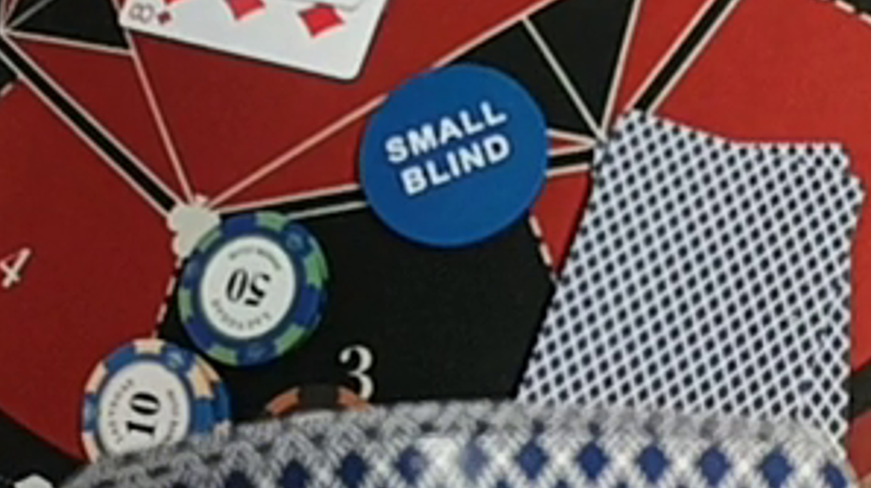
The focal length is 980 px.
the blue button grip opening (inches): 1.9
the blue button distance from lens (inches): 9.6
